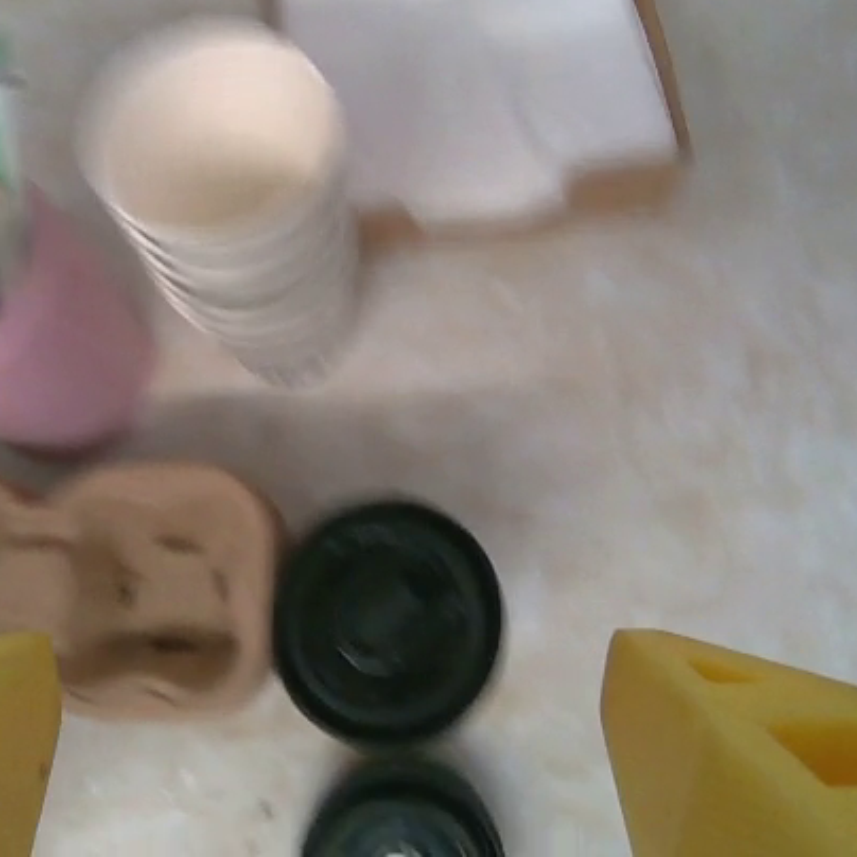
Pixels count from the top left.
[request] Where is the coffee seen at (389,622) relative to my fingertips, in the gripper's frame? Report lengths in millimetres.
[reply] 23 mm to the right, 141 mm down, 157 mm forward.
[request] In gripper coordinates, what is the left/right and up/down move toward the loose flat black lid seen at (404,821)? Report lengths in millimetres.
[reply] 33 mm to the right, 247 mm down.
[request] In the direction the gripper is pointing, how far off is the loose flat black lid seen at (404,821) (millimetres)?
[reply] 154 mm.
